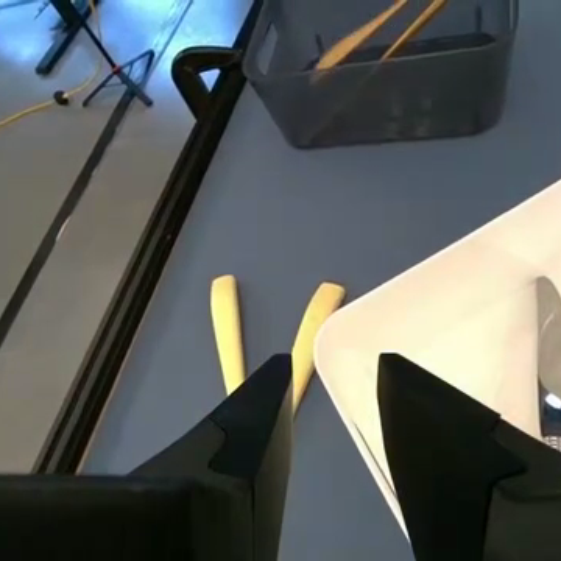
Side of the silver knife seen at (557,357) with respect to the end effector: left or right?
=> Right.
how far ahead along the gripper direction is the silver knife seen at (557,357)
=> 6 inches.
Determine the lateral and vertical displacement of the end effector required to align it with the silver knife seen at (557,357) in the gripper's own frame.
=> 5 inches to the right, 3 inches down.
